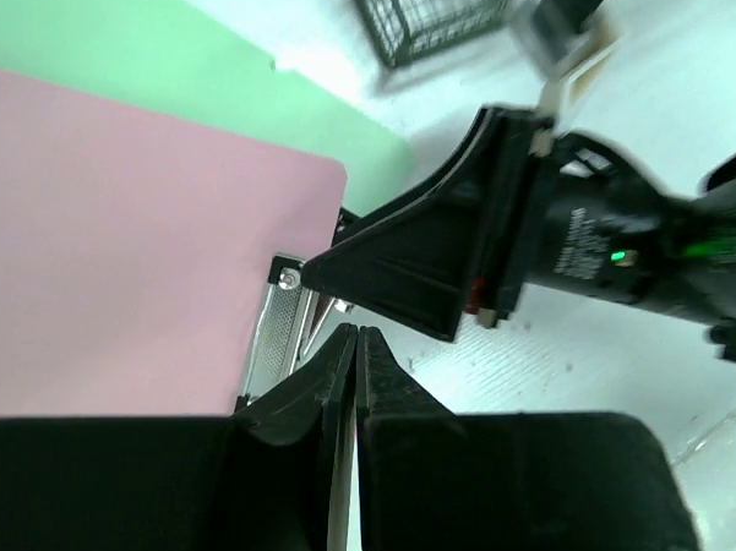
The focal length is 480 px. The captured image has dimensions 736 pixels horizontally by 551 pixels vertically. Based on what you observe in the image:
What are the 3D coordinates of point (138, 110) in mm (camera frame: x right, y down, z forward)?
(-134, -96, 281)

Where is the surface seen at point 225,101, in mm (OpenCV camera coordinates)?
(-86, -106, 293)

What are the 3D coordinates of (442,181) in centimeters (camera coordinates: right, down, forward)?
(3.3, -4.1, 20.9)

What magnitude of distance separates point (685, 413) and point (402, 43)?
13.61 inches

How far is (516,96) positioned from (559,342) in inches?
7.01

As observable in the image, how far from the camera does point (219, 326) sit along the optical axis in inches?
11.52

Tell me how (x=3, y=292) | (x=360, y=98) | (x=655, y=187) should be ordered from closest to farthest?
(x=655, y=187), (x=3, y=292), (x=360, y=98)

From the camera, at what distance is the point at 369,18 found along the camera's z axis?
0.310m

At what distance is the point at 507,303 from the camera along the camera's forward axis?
21.6 cm

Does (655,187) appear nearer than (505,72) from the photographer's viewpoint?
Yes

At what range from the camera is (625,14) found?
354 millimetres

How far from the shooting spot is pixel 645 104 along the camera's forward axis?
1.174ft

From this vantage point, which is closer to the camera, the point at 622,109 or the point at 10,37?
the point at 10,37

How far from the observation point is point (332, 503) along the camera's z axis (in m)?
0.066

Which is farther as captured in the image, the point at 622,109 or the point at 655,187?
the point at 622,109

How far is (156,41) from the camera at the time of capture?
28.5 centimetres

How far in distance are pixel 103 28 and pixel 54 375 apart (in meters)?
0.200

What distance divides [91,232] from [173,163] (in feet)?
0.199

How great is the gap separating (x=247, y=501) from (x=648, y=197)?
0.211 m

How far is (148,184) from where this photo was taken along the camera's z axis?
28.2 cm

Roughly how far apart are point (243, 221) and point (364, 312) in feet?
0.313

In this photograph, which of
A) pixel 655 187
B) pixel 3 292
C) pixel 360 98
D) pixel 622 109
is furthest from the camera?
pixel 622 109

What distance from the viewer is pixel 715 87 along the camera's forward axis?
0.371 m
